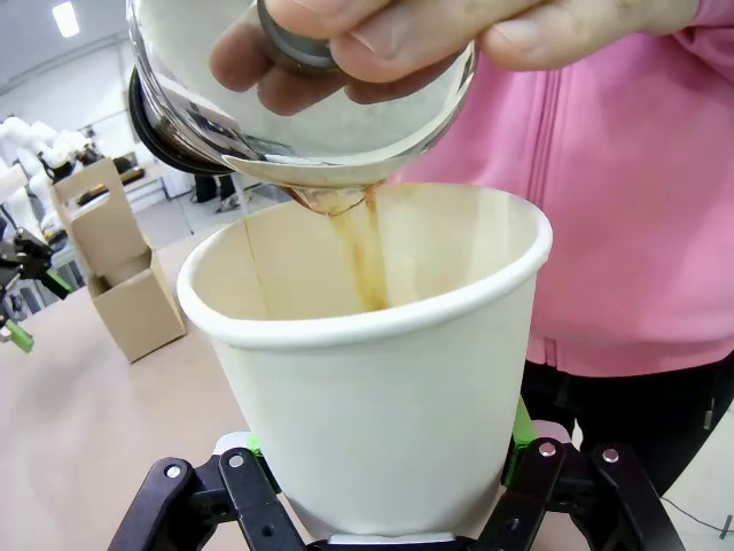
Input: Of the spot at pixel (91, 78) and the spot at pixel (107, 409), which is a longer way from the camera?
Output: The spot at pixel (91, 78)
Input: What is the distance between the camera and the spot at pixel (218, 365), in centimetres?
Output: 39.8 cm
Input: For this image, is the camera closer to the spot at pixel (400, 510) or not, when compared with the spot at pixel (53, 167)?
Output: Yes
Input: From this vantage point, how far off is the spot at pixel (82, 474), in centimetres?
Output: 28.8 cm
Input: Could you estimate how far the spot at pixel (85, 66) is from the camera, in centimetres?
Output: 418.7 cm
